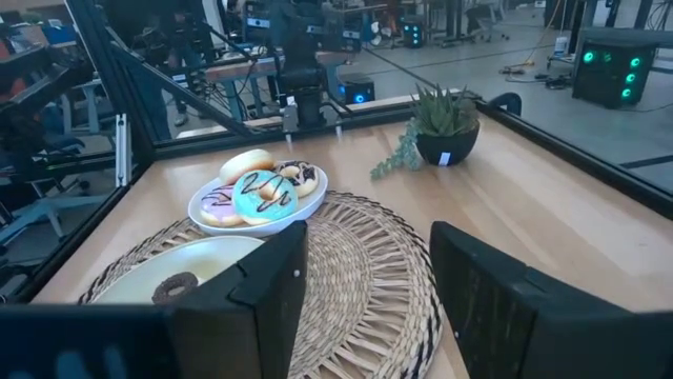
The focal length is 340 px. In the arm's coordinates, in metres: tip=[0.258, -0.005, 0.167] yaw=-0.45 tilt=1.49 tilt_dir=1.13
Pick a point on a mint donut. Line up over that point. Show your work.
Mint donut: at (263, 197)
Where the gripper would land: below the picture
Gap right in the picture ≈ -0.117 m
Gap up in the picture ≈ 0.291 m
Picture right, in the arm's axes = (cos(yaw), sin(yaw)) = (cos(-0.45), sin(-0.45)) = (0.900, -0.435)
Picture up, in the arm's axes = (-sin(yaw), cos(yaw)) = (0.435, 0.900)
Move = gap right × picture right + gap up × picture up = -0.117 × (0.900, -0.435) + 0.291 × (0.435, 0.900) = (0.021, 0.313) m
Goal = tip + move = (0.258, -0.005) + (0.021, 0.313) = (0.279, 0.308) m
Length of the move = √(0.021² + 0.313²) = 0.314 m
Lined up to begin with (within 0.02 m)? 0.314 ≥ 0.02, so no
